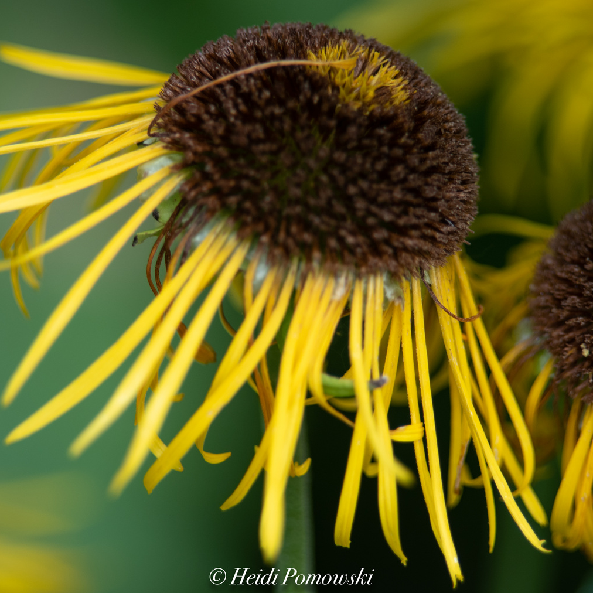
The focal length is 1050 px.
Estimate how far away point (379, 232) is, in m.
0.11
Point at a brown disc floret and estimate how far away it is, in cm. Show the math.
Position in the image: (323, 149)
Endpoints: (167, 83), (474, 211)
Apparent span = sqrt((474 - 167)^2 + (211 - 83)^2) = 333 px
Physical span ≈ 3.6 cm
Depth = focal length * physical span / apparent span = 1050 * 3.6 / 333 = 11.4 cm
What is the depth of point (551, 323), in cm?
12.7
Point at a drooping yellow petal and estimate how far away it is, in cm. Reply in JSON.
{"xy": [17, 197], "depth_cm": 10.6}
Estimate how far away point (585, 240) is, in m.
0.13
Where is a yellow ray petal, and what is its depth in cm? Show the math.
Position in the image: (418, 447)
Endpoints: (401, 283), (452, 584)
Apparent span = sqrt((452 - 401)^2 + (584 - 283)^2) = 305 px
Physical span ≈ 3.3 cm
Depth = focal length * physical span / apparent span = 1050 * 3.3 / 305 = 11.4 cm
